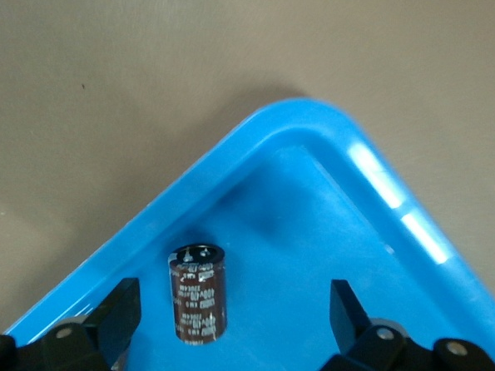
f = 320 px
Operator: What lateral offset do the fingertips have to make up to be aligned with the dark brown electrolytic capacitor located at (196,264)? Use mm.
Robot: 18 mm left
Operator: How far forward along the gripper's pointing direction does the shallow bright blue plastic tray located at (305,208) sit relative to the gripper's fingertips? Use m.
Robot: About 0.021 m
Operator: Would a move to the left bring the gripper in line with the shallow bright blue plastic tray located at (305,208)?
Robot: No
